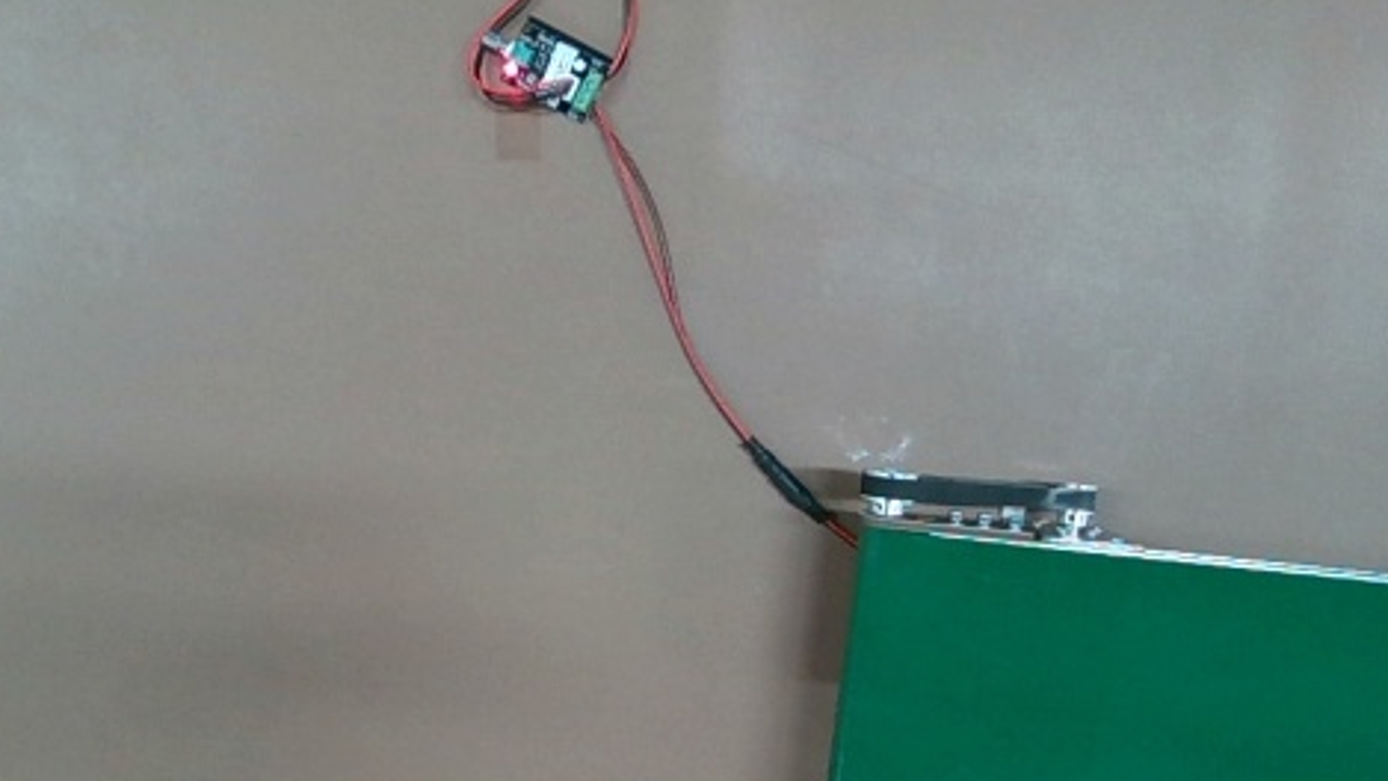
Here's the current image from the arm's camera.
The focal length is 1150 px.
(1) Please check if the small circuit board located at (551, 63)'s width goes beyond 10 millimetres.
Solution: yes
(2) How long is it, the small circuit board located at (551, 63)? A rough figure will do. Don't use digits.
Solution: fifty-three millimetres
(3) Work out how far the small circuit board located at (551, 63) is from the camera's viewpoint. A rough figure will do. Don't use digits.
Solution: five hundred seventy-eight millimetres
